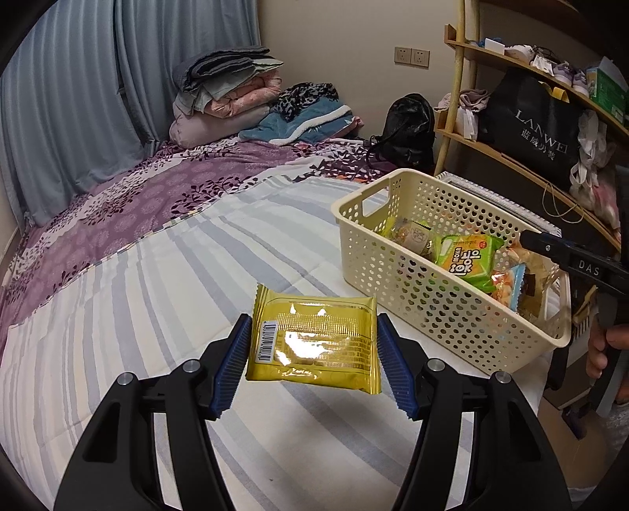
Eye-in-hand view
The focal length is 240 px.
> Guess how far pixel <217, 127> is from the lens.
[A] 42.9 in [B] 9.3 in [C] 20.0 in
[A]
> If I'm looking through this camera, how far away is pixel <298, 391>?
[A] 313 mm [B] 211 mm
[B]
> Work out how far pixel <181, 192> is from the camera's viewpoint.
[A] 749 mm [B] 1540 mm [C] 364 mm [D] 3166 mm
[A]
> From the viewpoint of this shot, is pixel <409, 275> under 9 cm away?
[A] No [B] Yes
[A]
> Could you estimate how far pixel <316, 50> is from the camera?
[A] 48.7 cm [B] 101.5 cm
[B]
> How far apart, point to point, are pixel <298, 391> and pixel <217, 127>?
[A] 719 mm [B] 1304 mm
[B]
